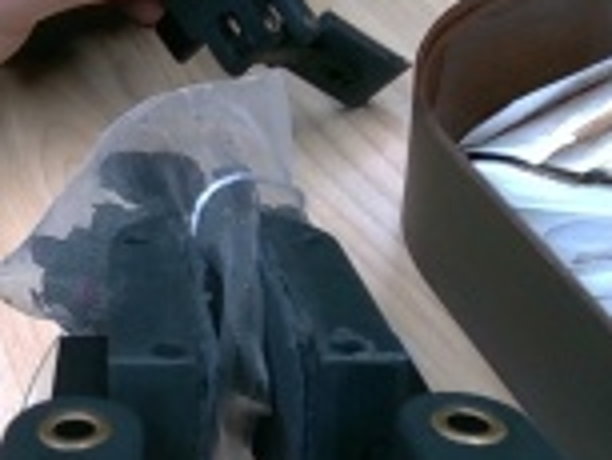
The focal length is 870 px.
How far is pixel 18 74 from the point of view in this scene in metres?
0.330

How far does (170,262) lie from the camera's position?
0.094 meters

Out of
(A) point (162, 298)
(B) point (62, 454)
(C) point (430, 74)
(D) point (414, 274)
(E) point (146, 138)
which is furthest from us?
(D) point (414, 274)

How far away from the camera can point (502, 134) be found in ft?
0.858

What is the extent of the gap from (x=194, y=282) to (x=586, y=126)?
0.190 meters

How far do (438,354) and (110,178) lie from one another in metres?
0.162

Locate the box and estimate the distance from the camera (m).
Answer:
(542, 242), 0.203 m

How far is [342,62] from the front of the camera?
0.288 metres

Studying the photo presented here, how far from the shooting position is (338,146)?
1.003 feet

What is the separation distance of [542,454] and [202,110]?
6.2 centimetres

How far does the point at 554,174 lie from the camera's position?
256 mm

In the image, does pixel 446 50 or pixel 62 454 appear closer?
pixel 62 454

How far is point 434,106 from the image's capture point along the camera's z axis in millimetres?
251

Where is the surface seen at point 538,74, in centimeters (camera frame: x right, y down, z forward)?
(6.7, -4.6, 27.5)

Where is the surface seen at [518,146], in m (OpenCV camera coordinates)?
(0.057, -0.024, 0.257)

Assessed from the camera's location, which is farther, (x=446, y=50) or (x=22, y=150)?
(x=22, y=150)

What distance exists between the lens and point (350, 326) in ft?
0.274

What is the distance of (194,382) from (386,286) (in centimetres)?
19.7
